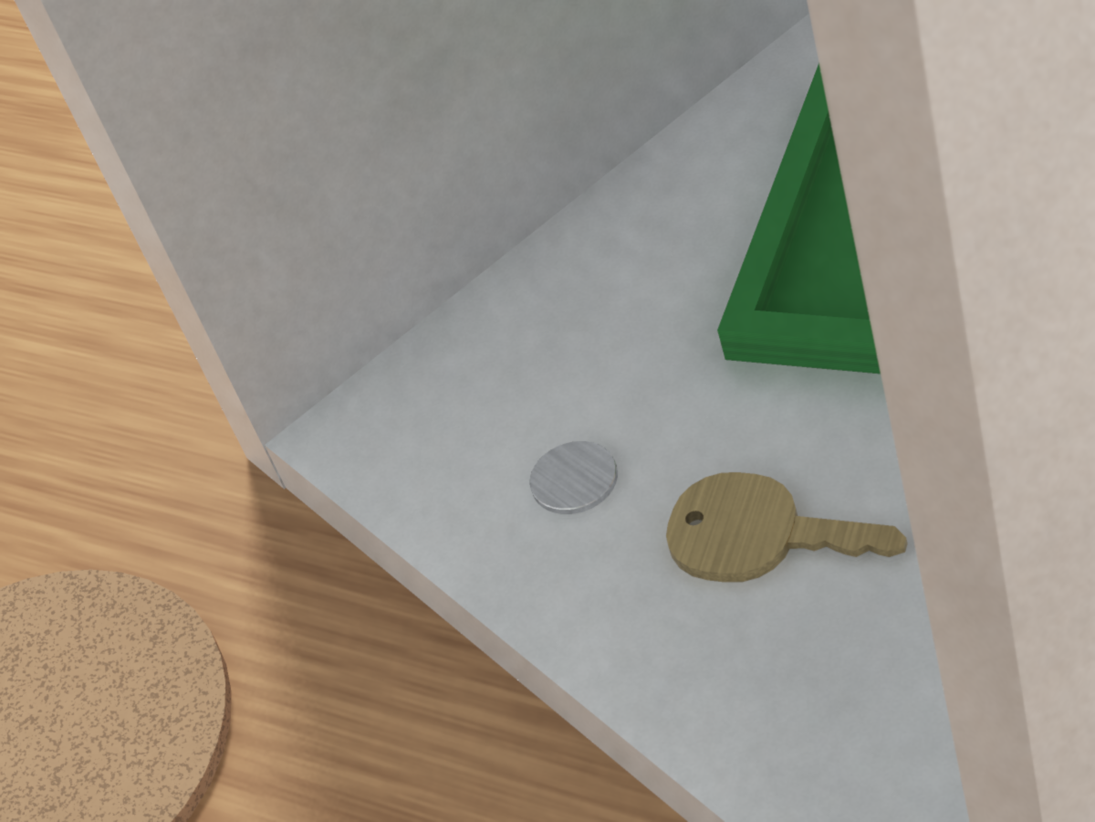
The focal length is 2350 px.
How far back from the lens is the key at pixel (x=758, y=529)? Measure in cm. Reply in plain English.
=> Approximately 49.5 centimeters.
distance camera the spot at (x=138, y=644)
Measure in cm. Reply in plain English.
=> 53.5 centimeters, roughly.
What's the depth to the coin at pixel (x=573, y=477)? Measure in cm. Reply in plain English.
=> Roughly 51.9 centimeters.
From the camera, how far is the spot at (x=907, y=555)? Measure in cm. Reply in plain English.
=> Around 48.6 centimeters.
How far does the camera sit from the spot at (x=33, y=722)? Measure in cm. Reply in plain English.
=> The spot at (x=33, y=722) sits about 52.7 centimeters away.
